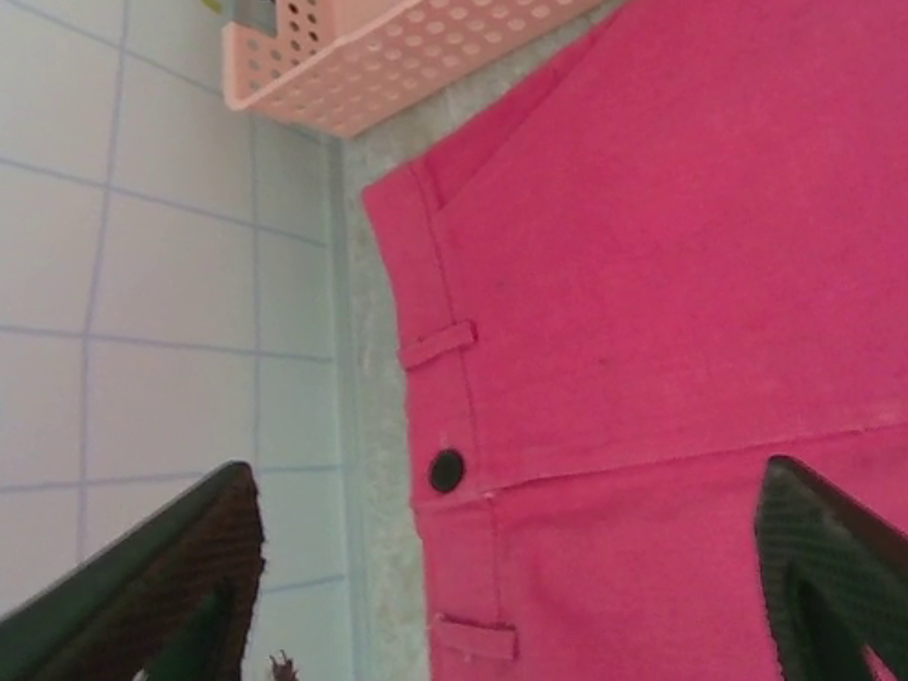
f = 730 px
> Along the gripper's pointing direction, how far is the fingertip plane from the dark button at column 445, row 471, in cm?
Estimated 20.4 centimeters.
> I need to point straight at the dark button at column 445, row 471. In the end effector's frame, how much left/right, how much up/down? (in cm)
It's 2.9 centimeters to the left and 19.0 centimeters down.
